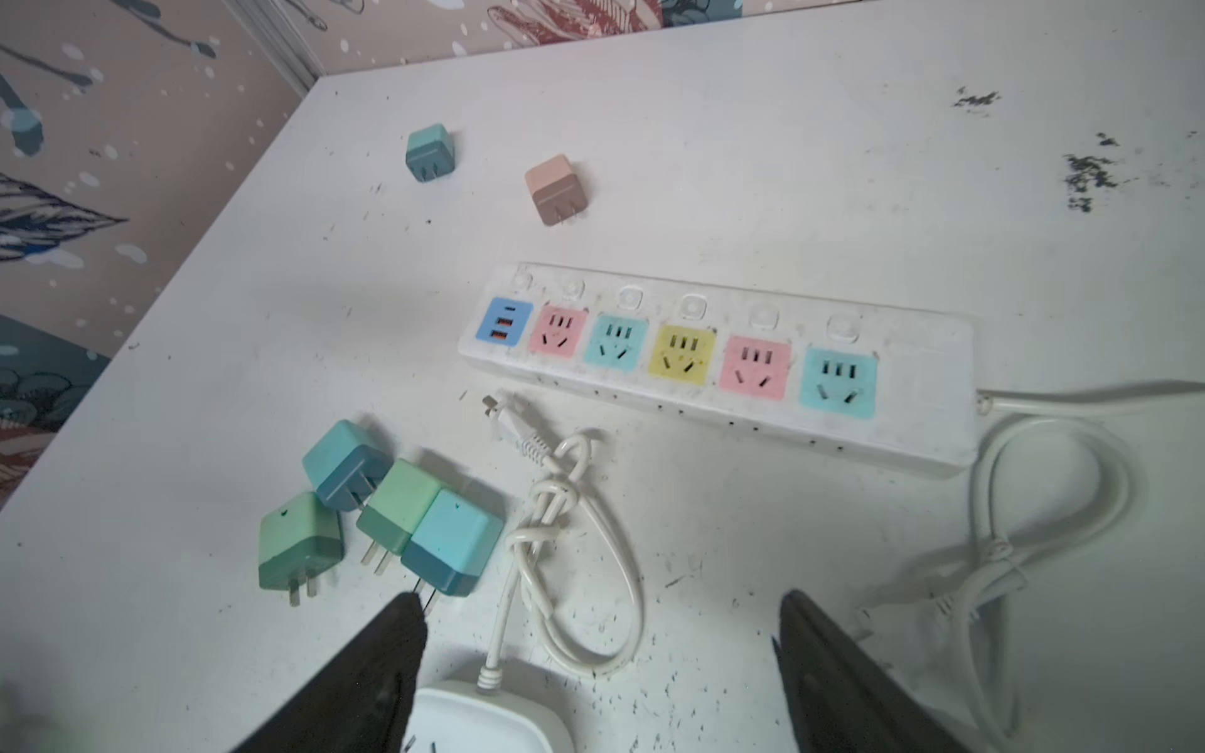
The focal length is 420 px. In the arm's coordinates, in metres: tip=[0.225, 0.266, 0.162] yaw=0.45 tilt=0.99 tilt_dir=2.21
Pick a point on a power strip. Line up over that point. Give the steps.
Power strip: pixel (843, 378)
Going straight down, the gripper lands at: (678, 613)
Error right in the image ≈ 0.100 m
Error up in the image ≈ 0.102 m
Image right, in the arm's axes = (cos(yaw), sin(yaw)) = (cos(0.45), sin(0.45)) = (0.900, 0.435)
Image up, in the arm's axes = (-sin(yaw), cos(yaw)) = (-0.435, 0.900)
Move = error right × image right + error up × image up = 0.100 × (0.900, 0.435) + 0.102 × (-0.435, 0.900) = (0.046, 0.135) m
New position = tip + move = (0.225, 0.266) + (0.046, 0.135) = (0.271, 0.401) m
Length of the move = √(0.046² + 0.135²) = 0.143 m
Lined up before moving (within 0.02 m)? 0.143 ≥ 0.02, so no
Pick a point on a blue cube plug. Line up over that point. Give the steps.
Blue cube plug: pixel (345, 464)
Going straight down, the gripper lands at: (678, 613)
Error right in the image ≈ -0.207 m
Error up in the image ≈ 0.083 m
Image right, in the arm's axes = (cos(yaw), sin(yaw)) = (cos(0.45), sin(0.45)) = (0.900, 0.435)
Image up, in the arm's axes = (-sin(yaw), cos(yaw)) = (-0.435, 0.900)
Move = error right × image right + error up × image up = -0.207 × (0.900, 0.435) + 0.083 × (-0.435, 0.900) = (-0.222, -0.015) m
New position = tip + move = (0.225, 0.266) + (-0.222, -0.015) = (0.003, 0.251) m
Length of the move = √((-0.222)² + (-0.015)²) = 0.223 m
Lined up before moving (within 0.02 m)? 0.223 ≥ 0.02, so no
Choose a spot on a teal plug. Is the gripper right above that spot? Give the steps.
Teal plug: pixel (445, 555)
Going straight down, the gripper lands at: (678, 613)
Error right in the image ≈ -0.124 m
Error up in the image ≈ 0.029 m
Image right, in the arm's axes = (cos(yaw), sin(yaw)) = (cos(0.45), sin(0.45)) = (0.900, 0.435)
Image up, in the arm's axes = (-sin(yaw), cos(yaw)) = (-0.435, 0.900)
Move = error right × image right + error up × image up = -0.124 × (0.900, 0.435) + 0.029 × (-0.435, 0.900) = (-0.124, -0.028) m
New position = tip + move = (0.225, 0.266) + (-0.124, -0.028) = (0.101, 0.238) m
Length of the move = √((-0.124)² + (-0.028)²) = 0.127 m
Lined up (within 0.02 m)? 0.127 ≥ 0.02, so no
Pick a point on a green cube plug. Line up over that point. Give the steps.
Green cube plug: pixel (299, 529)
Going straight down, the gripper lands at: (678, 613)
Error right in the image ≈ -0.231 m
Error up in the image ≈ 0.046 m
Image right, in the arm's axes = (cos(yaw), sin(yaw)) = (cos(0.45), sin(0.45)) = (0.900, 0.435)
Image up, in the arm's axes = (-sin(yaw), cos(yaw)) = (-0.435, 0.900)
Move = error right × image right + error up × image up = -0.231 × (0.900, 0.435) + 0.046 × (-0.435, 0.900) = (-0.228, -0.059) m
New position = tip + move = (0.225, 0.266) + (-0.228, -0.059) = (-0.003, 0.207) m
Length of the move = √((-0.228)² + (-0.059)²) = 0.236 m
Lined up before moving (within 0.02 m)? 0.236 ≥ 0.02, so no
